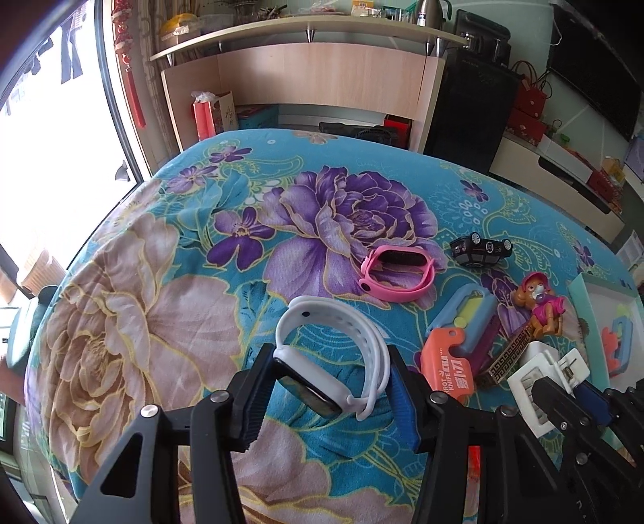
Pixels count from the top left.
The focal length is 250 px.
**Is a white watch in the frame? Return a boolean.**
True

